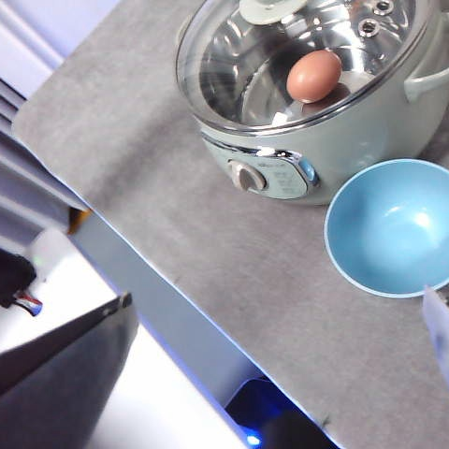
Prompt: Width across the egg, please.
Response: 5.8 centimetres.

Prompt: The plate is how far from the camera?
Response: 38.8 centimetres.

